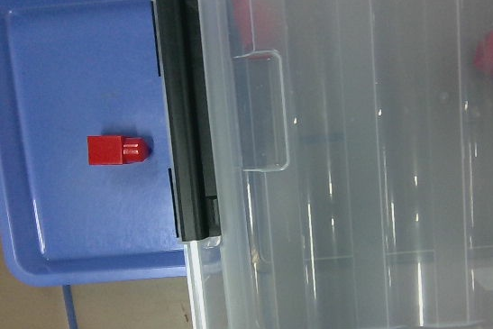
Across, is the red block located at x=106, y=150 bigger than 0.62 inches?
yes
